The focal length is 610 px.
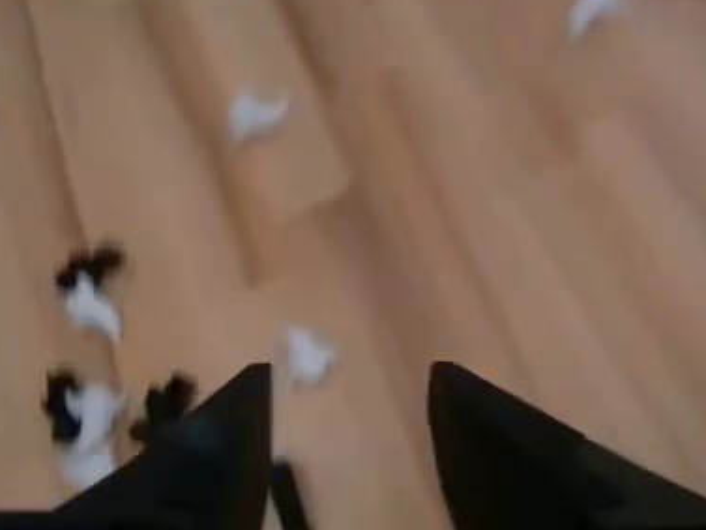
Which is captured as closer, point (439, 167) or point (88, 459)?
point (88, 459)

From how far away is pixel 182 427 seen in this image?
0.254 feet

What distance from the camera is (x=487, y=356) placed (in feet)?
0.837

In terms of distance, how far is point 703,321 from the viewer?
25.0 centimetres

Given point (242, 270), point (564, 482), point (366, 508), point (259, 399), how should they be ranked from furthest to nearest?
point (242, 270)
point (366, 508)
point (259, 399)
point (564, 482)

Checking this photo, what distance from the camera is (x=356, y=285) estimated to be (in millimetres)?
272

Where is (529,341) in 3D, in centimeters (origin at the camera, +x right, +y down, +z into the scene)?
(7.1, 3.1, 25.5)

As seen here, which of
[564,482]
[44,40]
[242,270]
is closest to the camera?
[564,482]

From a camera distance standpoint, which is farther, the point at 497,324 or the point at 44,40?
the point at 44,40

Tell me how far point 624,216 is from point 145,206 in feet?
0.723

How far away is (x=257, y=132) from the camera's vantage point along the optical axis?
30.6cm

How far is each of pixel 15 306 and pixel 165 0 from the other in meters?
0.191

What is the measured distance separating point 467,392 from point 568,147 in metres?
0.215

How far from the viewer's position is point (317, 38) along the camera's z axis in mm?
322

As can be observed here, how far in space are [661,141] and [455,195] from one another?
90mm

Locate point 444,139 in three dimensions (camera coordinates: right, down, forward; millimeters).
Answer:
(42, -58, 292)

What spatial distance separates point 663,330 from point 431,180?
0.370 feet

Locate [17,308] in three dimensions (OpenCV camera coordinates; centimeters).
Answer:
(-16.7, 2.1, 28.9)

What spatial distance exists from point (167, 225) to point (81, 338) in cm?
6.8

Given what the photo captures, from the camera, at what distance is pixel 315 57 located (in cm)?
31.8

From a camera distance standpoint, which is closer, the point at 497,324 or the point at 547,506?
the point at 547,506

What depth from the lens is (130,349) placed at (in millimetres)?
274

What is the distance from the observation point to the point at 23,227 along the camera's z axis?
305mm
